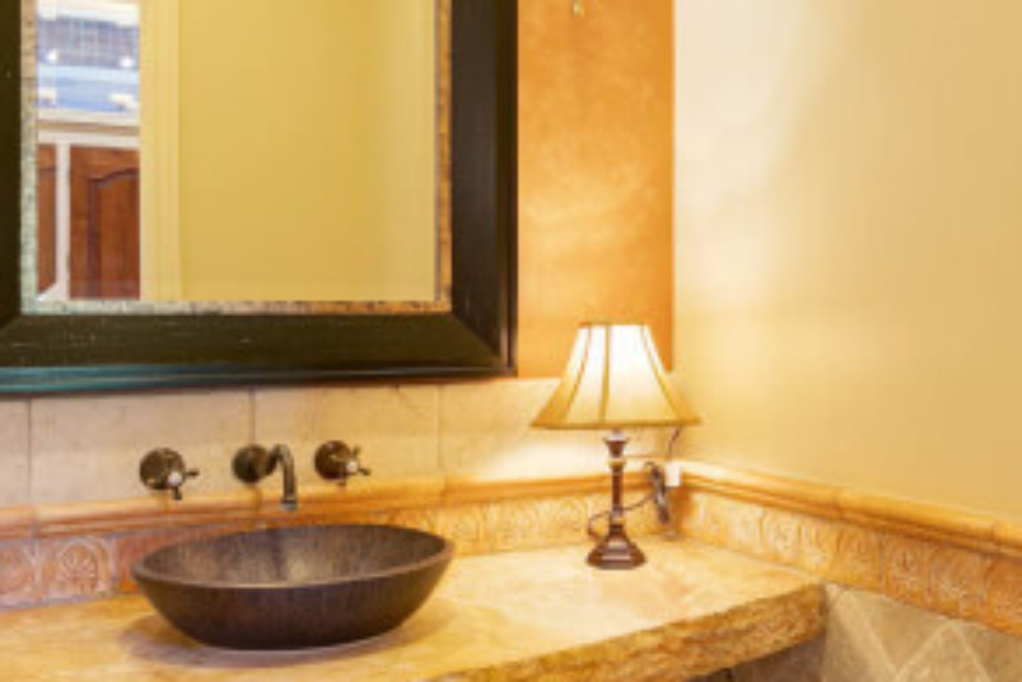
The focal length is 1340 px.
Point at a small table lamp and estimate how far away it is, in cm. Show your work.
Pixel: (614, 410)
Endpoints: (614, 323), (617, 564)
Apparent span = √((617 - 614)² + (564 - 323)²) = 241 px
Physical span ≈ 37.0 cm
Distance = focal length × physical span / apparent span = 1340 × 37.0 / 241 = 205.7 cm
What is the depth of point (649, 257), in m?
2.365
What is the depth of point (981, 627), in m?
1.728
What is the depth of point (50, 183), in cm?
184.1
